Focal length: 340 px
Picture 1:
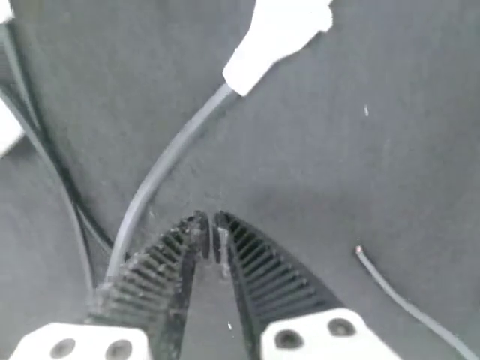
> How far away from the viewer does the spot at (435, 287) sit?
Approx. 174 mm
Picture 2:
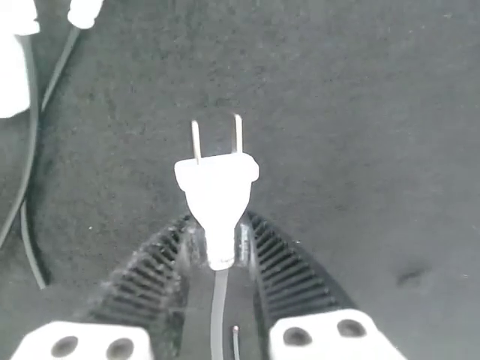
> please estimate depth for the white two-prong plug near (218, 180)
Approx. 106 mm
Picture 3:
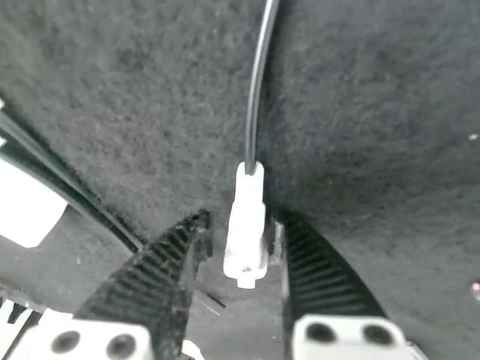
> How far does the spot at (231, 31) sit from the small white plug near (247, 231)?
Approx. 60 mm
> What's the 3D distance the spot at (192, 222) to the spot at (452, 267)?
Approx. 93 mm
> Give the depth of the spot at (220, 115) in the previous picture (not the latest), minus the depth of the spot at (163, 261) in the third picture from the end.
46 mm
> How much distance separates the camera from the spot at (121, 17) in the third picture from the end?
Approx. 121 mm
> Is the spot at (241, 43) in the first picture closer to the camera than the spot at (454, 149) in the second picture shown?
Yes
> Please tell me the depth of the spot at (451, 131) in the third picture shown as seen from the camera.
Approx. 84 mm
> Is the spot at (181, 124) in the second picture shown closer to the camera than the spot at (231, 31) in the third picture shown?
No
